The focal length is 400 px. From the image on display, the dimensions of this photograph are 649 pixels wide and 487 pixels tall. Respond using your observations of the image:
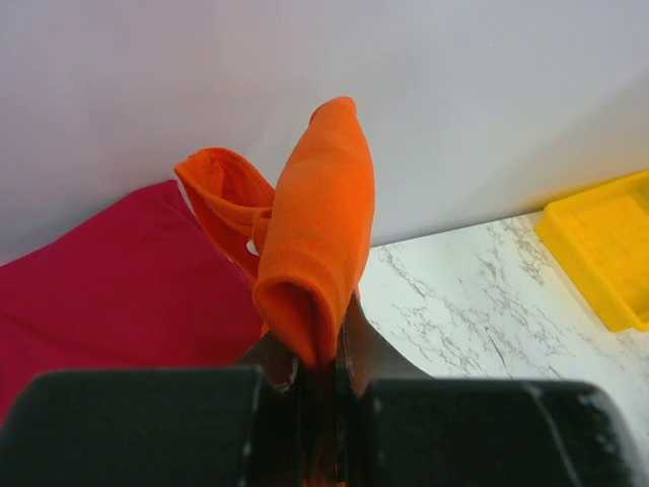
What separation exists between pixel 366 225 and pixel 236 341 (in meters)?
0.249

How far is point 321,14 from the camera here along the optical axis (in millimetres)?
273

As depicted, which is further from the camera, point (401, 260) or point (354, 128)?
point (401, 260)

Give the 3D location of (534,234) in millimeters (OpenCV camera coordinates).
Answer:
(380, -19, 734)

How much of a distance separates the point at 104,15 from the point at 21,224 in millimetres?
214

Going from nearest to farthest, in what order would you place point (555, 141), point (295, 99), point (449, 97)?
point (295, 99), point (449, 97), point (555, 141)

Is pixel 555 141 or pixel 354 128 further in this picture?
pixel 555 141

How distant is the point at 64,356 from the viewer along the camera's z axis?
29.6 cm

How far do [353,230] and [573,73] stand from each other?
0.455 m

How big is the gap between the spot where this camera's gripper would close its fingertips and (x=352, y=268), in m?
0.042

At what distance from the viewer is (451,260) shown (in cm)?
66.1

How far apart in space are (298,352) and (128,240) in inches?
12.12

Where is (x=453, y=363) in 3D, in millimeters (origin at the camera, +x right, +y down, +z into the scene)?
(178, 170, 569)

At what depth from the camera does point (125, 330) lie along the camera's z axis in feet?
1.036

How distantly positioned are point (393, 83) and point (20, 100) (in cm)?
28.0

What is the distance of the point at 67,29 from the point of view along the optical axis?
0.740 ft

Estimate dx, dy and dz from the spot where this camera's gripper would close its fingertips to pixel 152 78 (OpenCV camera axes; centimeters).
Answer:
(-12.0, -13.2, 12.0)

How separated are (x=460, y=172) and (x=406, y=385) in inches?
21.69

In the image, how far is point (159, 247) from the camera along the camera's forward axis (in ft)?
1.147

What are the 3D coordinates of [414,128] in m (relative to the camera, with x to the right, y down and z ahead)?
(0.089, -0.124, 0.421)

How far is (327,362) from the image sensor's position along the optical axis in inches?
3.30

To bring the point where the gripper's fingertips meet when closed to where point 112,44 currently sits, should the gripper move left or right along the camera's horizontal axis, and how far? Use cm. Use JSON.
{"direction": "left", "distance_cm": 13.2}

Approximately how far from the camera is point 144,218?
0.351m

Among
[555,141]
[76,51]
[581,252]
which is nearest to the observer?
[76,51]

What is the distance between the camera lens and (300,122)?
35.5cm

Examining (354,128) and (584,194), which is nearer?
(354,128)

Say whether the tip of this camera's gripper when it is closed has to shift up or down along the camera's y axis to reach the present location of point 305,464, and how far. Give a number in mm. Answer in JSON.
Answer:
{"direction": "down", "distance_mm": 20}
